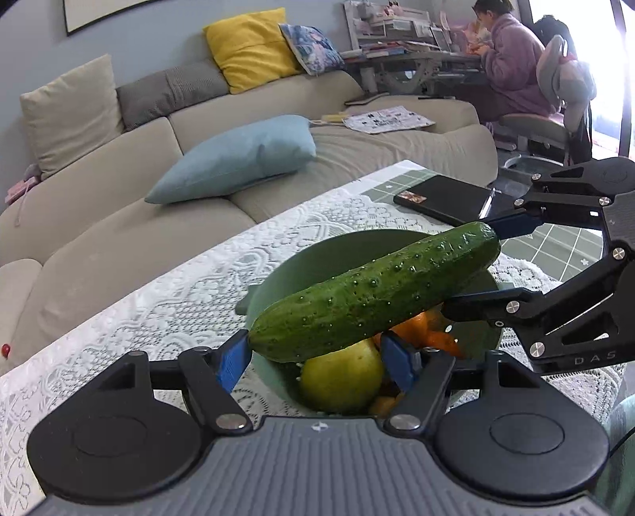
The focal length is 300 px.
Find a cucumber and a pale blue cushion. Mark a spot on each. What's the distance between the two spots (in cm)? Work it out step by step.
Cucumber: pixel (377, 294), depth ≈ 14.2 cm
Pale blue cushion: pixel (234, 159), depth ≈ 65.4 cm
Offset across the image ≈ 35.0 cm
Depth offset = 65.4 - 14.2 = 51.2 cm
Distance = √(offset across the image² + depth offset²) = √(35.0² + 51.2²) = 62.0 cm
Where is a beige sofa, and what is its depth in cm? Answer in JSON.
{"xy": [99, 238], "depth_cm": 65.4}
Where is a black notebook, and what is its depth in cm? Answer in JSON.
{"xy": [445, 199], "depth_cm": 46.0}
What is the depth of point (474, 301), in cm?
14.2
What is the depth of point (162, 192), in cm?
65.7
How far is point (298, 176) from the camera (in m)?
0.695
